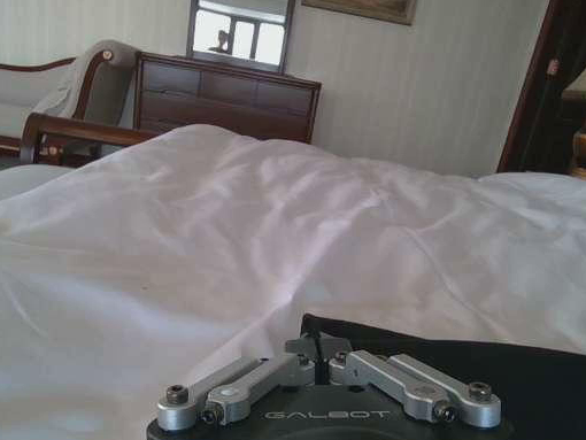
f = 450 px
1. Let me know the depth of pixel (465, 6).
It's roughly 329 centimeters from the lens.
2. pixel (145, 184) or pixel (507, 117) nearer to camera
Should be pixel (145, 184).
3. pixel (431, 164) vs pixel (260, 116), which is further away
Pixel (431, 164) is more distant.
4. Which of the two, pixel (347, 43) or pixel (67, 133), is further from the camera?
Pixel (347, 43) is the more distant one.
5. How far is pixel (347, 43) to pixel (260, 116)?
Looks like 93 centimeters.
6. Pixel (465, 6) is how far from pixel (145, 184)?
Estimated: 340 centimeters.
